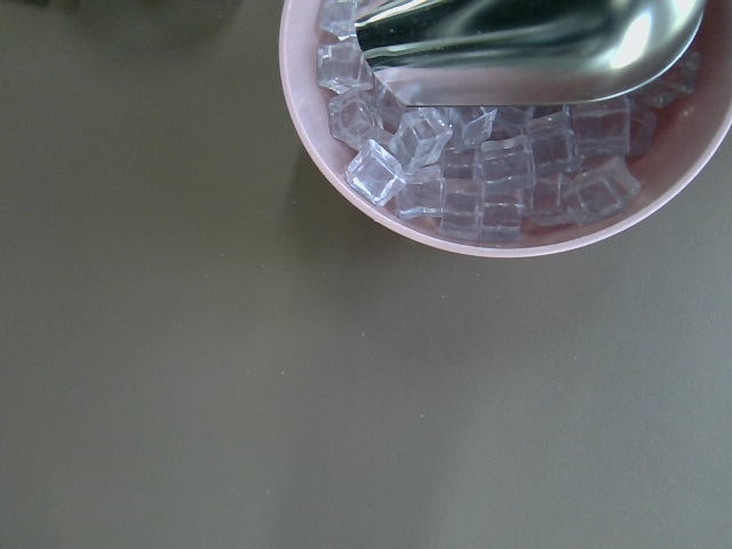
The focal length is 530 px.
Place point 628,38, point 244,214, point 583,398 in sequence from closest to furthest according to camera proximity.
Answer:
1. point 628,38
2. point 583,398
3. point 244,214

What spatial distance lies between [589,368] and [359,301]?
0.139 metres

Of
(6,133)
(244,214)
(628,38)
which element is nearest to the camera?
(628,38)

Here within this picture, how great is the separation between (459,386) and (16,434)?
287mm

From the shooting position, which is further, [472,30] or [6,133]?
[6,133]

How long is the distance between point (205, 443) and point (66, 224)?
6.85 inches

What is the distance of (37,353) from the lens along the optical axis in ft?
1.140

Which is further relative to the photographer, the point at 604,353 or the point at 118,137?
the point at 118,137

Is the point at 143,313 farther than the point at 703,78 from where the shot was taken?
Yes

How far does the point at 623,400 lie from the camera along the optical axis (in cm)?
29.9

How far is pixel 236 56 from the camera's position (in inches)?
13.96

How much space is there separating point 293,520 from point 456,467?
10.2cm

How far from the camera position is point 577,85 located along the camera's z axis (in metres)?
0.235

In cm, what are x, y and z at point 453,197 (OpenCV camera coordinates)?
(4.5, -4.0, 27.7)

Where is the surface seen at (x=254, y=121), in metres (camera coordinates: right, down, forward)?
(-0.074, -0.099, 0.347)

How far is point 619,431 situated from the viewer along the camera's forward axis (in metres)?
0.297

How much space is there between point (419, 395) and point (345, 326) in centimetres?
6.0

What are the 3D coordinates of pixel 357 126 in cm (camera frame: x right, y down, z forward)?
(-0.5, -7.8, 28.2)

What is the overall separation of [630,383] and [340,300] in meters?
0.174

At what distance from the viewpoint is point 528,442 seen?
303mm

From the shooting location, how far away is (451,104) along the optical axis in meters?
0.261

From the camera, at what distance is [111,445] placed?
1.095 feet

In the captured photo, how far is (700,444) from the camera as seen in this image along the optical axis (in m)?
0.291
